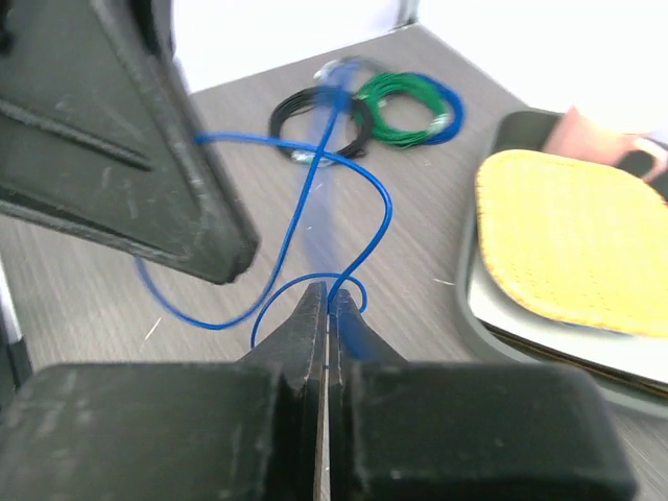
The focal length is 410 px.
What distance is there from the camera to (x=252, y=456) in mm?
33

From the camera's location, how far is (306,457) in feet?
0.202

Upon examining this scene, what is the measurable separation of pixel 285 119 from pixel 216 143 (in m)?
0.100

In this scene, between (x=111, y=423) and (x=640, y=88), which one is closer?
(x=111, y=423)

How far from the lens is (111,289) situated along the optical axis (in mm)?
397

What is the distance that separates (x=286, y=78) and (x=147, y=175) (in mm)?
557

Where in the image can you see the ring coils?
[402,110]

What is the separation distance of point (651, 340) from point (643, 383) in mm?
42

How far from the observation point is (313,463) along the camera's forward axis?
6.8 centimetres

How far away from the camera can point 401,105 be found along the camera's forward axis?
0.587 metres

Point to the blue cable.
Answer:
[388, 214]

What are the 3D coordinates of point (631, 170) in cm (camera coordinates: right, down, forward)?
(32.8, -8.8, 44.7)

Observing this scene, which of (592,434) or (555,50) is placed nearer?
(592,434)

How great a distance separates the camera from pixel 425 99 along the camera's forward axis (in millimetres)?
588

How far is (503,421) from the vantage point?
0.104ft

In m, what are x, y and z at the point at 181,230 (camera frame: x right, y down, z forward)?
(-0.041, -0.005, 0.109)

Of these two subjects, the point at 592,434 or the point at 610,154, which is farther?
the point at 610,154

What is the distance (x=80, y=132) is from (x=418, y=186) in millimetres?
436

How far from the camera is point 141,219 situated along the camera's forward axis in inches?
4.23
